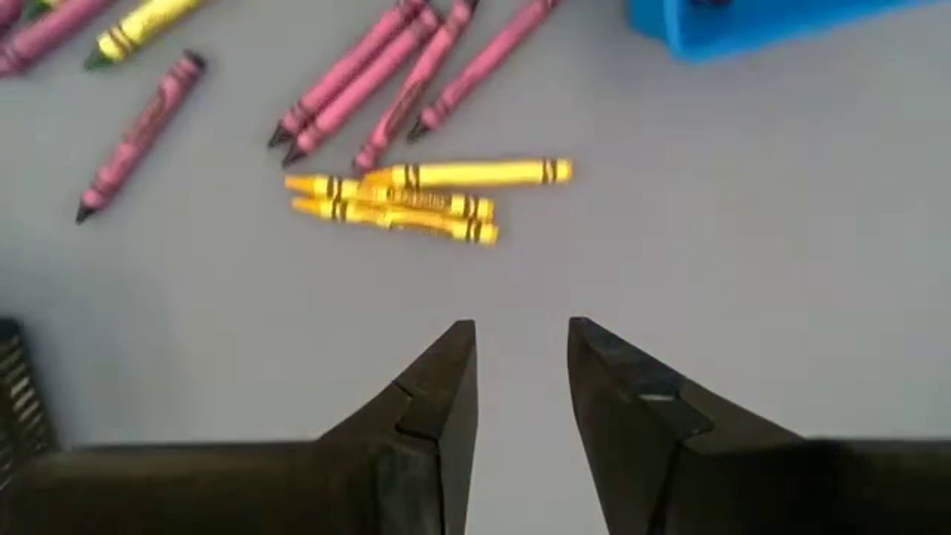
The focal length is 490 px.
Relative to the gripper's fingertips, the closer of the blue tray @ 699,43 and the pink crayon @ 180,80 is the blue tray.
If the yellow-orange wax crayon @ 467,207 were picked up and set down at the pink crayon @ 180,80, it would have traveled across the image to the left.
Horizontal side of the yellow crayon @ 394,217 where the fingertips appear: right
